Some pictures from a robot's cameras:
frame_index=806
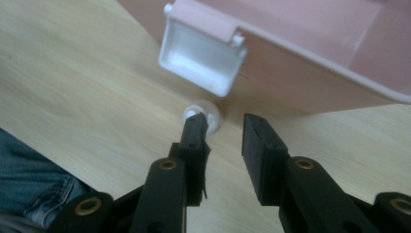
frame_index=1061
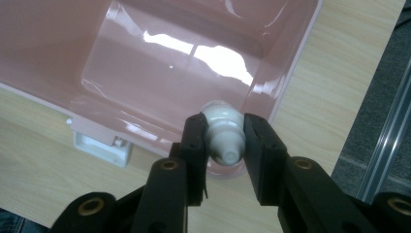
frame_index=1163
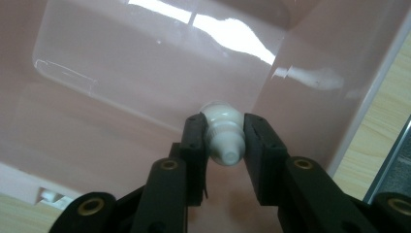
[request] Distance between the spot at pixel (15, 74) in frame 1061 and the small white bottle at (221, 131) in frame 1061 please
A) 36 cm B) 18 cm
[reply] B) 18 cm
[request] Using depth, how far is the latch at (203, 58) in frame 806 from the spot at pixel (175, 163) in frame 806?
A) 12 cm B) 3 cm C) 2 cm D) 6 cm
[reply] D) 6 cm
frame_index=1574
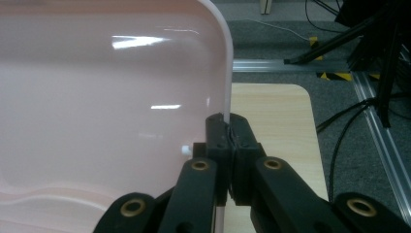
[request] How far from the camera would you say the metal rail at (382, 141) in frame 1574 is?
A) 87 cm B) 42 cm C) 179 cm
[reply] A) 87 cm
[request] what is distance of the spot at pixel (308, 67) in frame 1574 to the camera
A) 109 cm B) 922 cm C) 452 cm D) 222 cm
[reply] A) 109 cm
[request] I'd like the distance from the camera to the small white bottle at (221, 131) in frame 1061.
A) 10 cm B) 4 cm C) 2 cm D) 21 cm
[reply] A) 10 cm
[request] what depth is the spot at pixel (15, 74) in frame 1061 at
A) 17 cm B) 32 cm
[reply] A) 17 cm
